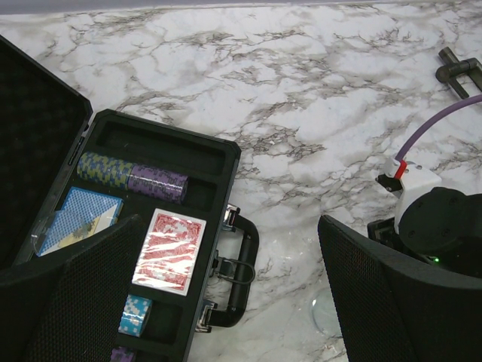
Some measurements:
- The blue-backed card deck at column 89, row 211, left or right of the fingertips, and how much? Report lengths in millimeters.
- Left: 178 millimeters
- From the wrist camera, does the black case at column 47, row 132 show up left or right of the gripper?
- Left
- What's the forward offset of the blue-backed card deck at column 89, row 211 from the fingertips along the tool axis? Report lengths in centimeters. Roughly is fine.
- 12 centimeters
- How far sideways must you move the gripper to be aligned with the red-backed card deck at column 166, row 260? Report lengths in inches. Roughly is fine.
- Left: 3 inches
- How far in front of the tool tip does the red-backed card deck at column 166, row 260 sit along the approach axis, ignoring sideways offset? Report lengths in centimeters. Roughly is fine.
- 7 centimeters
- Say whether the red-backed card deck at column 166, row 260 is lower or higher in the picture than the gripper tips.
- Lower
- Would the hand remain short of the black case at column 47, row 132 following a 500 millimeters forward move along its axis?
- No
